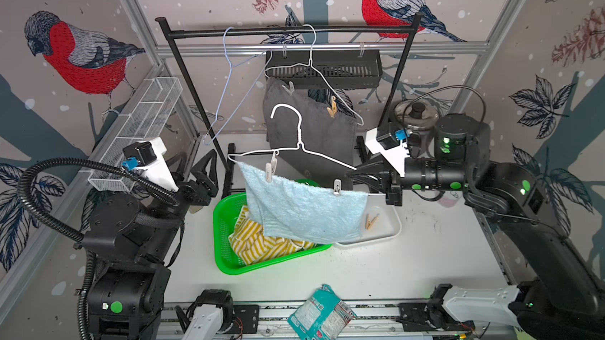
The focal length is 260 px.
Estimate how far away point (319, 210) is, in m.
0.625
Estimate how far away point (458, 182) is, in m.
0.416
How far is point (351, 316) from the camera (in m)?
0.732
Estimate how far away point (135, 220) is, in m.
0.325
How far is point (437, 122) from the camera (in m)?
0.406
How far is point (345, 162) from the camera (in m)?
0.496
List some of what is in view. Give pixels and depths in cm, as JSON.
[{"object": "teal snack packet", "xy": [323, 318], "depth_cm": 71.7}, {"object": "beige clothespin grey towel", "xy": [291, 89], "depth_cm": 81.7}]
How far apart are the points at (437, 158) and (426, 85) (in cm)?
80.6
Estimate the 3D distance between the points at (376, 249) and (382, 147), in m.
0.581
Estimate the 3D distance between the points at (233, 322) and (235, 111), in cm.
60.0
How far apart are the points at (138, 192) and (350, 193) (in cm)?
74.4
